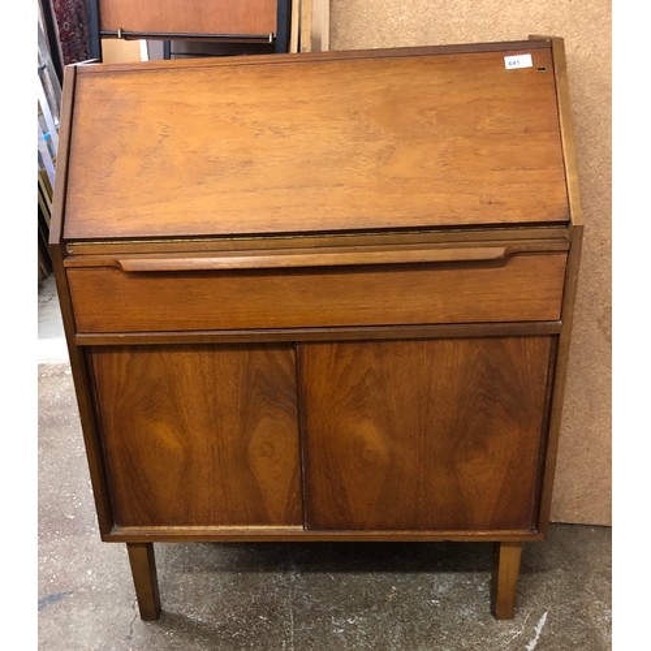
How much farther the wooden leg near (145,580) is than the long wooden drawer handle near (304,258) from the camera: 0.3 m.
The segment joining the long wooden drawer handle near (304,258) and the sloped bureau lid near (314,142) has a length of 0.2 m.
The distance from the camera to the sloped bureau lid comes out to 1.4 m.
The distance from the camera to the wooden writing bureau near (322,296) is 1.4 m.
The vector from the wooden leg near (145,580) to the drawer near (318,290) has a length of 0.6 m.
